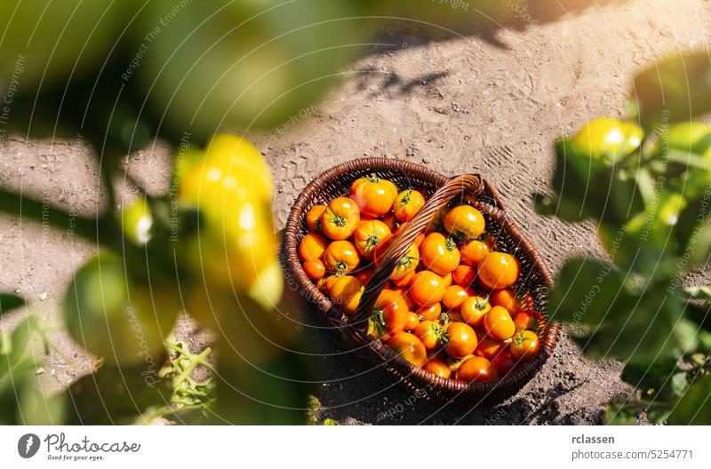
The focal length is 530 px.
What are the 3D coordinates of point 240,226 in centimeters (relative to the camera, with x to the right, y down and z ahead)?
(-11, -1, 51)

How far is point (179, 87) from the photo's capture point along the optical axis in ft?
0.76

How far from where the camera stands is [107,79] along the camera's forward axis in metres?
0.22

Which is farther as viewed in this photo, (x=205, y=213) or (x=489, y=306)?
(x=489, y=306)

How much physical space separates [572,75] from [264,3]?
3.23 feet

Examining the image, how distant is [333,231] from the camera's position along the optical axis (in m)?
0.94

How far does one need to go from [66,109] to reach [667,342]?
450 millimetres

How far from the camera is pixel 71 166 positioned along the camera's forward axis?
76cm

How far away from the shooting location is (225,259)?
0.45m

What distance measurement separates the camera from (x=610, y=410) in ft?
2.28

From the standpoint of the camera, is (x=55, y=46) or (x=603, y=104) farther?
(x=603, y=104)

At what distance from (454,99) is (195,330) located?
69cm

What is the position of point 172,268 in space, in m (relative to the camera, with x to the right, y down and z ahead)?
(-0.10, 0.02, 0.29)

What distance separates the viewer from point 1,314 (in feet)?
1.20

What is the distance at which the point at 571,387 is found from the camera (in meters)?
1.00

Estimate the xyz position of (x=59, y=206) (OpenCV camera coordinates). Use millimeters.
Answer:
(-137, -13, 244)

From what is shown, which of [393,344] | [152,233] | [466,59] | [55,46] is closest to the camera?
[55,46]

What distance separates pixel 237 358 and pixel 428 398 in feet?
1.94

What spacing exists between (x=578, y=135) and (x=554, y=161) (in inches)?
28.3

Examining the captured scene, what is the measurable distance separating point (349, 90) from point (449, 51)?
0.72ft

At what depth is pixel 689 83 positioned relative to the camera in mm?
345

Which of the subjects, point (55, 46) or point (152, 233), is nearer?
point (55, 46)

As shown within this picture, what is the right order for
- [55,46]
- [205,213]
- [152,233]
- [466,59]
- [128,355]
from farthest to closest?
1. [466,59]
2. [205,213]
3. [128,355]
4. [152,233]
5. [55,46]
